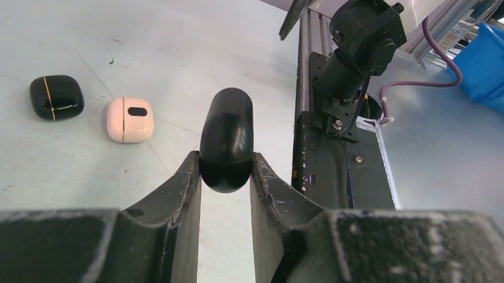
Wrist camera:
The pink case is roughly 1.7in across.
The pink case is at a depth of 11.3in.
